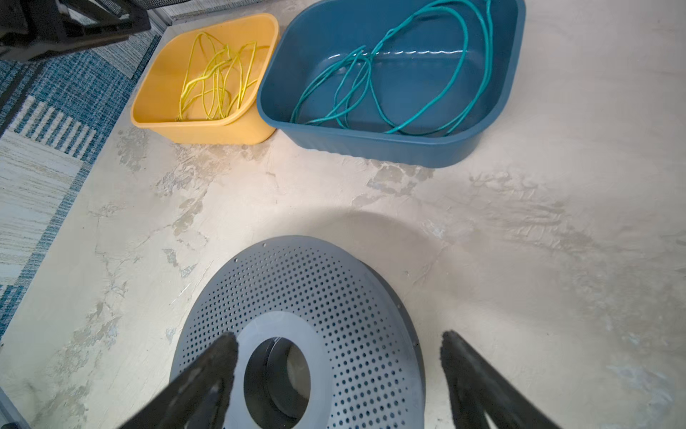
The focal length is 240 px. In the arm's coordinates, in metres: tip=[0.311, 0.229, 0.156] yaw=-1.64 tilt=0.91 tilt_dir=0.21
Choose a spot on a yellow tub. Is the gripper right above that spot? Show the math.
Yellow tub: pixel (241, 128)
Spot straight below the gripper: (373, 337)
Offset right in the picture: about -0.155 m
Offset up in the picture: about 0.214 m
Picture right, in the arm's axes = (cos(yaw), sin(yaw)) = (cos(-1.64), sin(-1.64)) = (-0.069, -0.998)
Picture up, in the arm's axes = (-sin(yaw), cos(yaw)) = (0.998, -0.069)
Move = offset right * picture right + offset up * picture up = -0.155 * (-0.069, -0.998) + 0.214 * (0.998, -0.069) = (0.224, 0.140) m
Goal = tip + move = (0.311, 0.229) + (0.224, 0.140) = (0.535, 0.369) m
Length of the move = sqrt(0.224^2 + 0.140^2) = 0.264 m
Lined up (within 0.02 m)? 0.264 >= 0.02, so no
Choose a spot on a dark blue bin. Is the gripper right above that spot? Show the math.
Dark blue bin: pixel (415, 63)
Spot straight below the gripper: (373, 337)
Offset right in the picture: about 0.056 m
Offset up in the picture: about 0.274 m
Picture right, in the arm's axes = (cos(yaw), sin(yaw)) = (cos(-1.64), sin(-1.64)) = (-0.069, -0.998)
Picture up, in the arm's axes = (-sin(yaw), cos(yaw)) = (0.998, -0.069)
Move = offset right * picture right + offset up * picture up = 0.056 * (-0.069, -0.998) + 0.274 * (0.998, -0.069) = (0.270, -0.075) m
Goal = tip + move = (0.311, 0.229) + (0.270, -0.075) = (0.581, 0.154) m
Length of the move = sqrt(0.270^2 + (-0.075)^2) = 0.280 m
Lined up (within 0.02 m)? 0.280 >= 0.02, so no
